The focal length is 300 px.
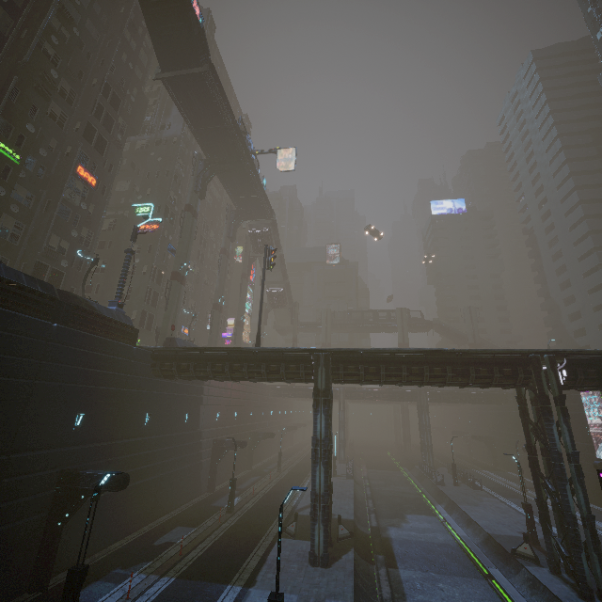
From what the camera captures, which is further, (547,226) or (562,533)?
(547,226)

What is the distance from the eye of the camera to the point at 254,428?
45.2m

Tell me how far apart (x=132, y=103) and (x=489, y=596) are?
55120 millimetres

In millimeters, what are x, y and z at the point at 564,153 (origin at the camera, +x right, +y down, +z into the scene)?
(48019, -26791, 54781)

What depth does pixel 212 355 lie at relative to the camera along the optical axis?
845 inches

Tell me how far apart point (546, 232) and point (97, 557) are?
80081mm

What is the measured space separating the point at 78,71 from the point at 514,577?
176 feet

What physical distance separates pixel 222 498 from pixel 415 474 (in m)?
32.4

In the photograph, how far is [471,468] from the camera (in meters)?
49.6

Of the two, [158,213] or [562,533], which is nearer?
[562,533]

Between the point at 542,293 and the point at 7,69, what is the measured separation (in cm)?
8315

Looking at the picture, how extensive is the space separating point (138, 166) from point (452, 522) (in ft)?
193

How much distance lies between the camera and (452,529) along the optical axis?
24594mm

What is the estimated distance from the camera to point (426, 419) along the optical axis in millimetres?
49656

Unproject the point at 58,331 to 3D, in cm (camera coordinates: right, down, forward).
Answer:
(-1237, 156, 1538)

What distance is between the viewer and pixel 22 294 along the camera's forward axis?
14211 millimetres

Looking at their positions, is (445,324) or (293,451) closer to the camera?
(293,451)

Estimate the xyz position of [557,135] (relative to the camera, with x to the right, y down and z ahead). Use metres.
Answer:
(48.51, -31.24, 56.97)

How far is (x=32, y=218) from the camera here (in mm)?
24688

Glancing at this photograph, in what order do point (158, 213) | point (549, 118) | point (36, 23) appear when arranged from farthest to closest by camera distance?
1. point (549, 118)
2. point (158, 213)
3. point (36, 23)

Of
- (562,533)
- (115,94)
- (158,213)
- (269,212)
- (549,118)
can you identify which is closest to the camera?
(562,533)

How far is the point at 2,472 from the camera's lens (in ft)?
42.0

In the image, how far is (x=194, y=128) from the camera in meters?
34.6
